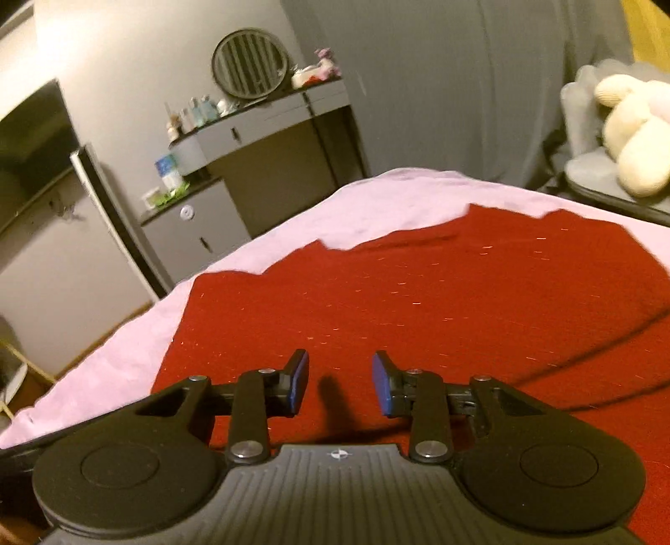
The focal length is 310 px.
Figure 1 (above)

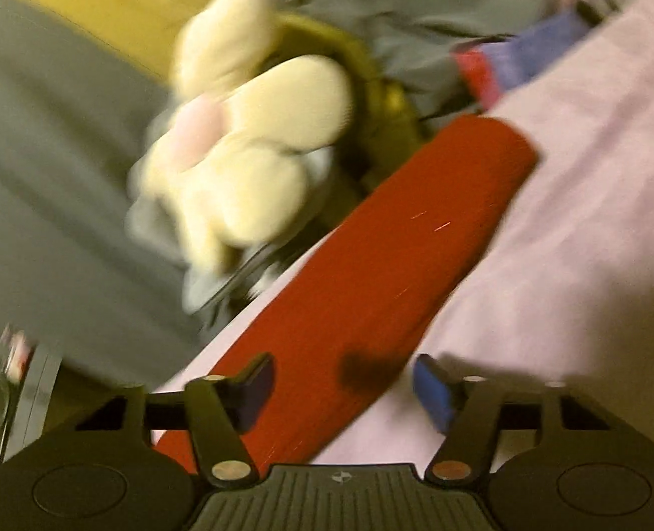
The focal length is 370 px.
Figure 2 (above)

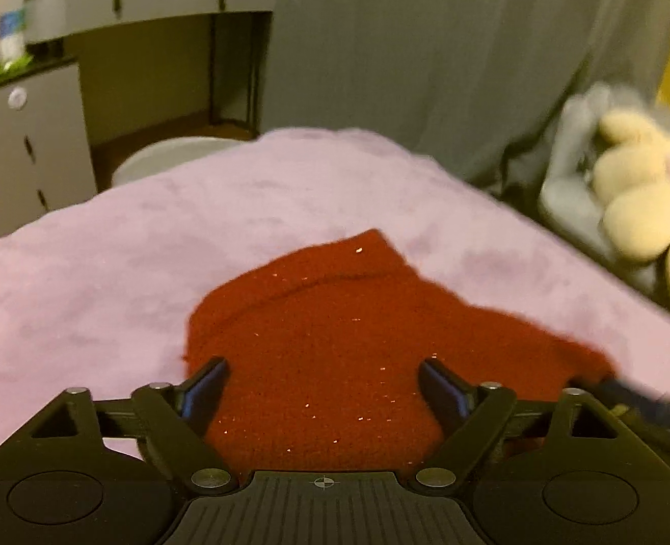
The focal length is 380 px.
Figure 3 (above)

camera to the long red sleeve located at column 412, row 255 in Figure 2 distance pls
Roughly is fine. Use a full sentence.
From where the picture was taken, the long red sleeve located at column 412, row 255 in Figure 2 is about 201mm away.

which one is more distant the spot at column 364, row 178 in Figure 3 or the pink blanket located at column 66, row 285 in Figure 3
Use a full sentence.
Of the spot at column 364, row 178 in Figure 3 and the pink blanket located at column 66, row 285 in Figure 3, the one sitting further away is the spot at column 364, row 178 in Figure 3.

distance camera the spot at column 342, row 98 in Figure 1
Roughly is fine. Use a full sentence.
The z-distance from the camera to the spot at column 342, row 98 in Figure 1 is 1374mm.

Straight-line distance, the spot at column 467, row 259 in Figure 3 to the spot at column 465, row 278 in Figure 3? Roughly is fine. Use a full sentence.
From the spot at column 467, row 259 in Figure 3 to the spot at column 465, row 278 in Figure 3 it is 26mm.

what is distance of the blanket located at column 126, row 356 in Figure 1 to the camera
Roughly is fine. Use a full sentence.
Measured from the camera, the blanket located at column 126, row 356 in Figure 1 is 329mm away.

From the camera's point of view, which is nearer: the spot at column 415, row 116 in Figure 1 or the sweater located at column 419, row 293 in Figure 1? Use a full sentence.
Comparing how far the spot at column 415, row 116 in Figure 1 and the sweater located at column 419, row 293 in Figure 1 are from the camera, the nearer is the sweater located at column 419, row 293 in Figure 1.

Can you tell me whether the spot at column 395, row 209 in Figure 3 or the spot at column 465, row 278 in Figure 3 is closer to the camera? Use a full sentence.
When the spot at column 395, row 209 in Figure 3 and the spot at column 465, row 278 in Figure 3 are compared by distance to the camera, the closer is the spot at column 465, row 278 in Figure 3.

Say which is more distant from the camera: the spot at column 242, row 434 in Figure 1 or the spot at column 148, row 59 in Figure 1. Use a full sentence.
Of the two, the spot at column 242, row 434 in Figure 1 and the spot at column 148, row 59 in Figure 1, the farther is the spot at column 148, row 59 in Figure 1.

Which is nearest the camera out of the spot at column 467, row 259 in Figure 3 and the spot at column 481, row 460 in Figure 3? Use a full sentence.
The nearer to the camera, of the spot at column 467, row 259 in Figure 3 and the spot at column 481, row 460 in Figure 3, is the spot at column 481, row 460 in Figure 3.

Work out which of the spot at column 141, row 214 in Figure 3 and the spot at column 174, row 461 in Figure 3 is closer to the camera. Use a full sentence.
Comparing the spot at column 141, row 214 in Figure 3 with the spot at column 174, row 461 in Figure 3, the nearer to the camera is the spot at column 174, row 461 in Figure 3.

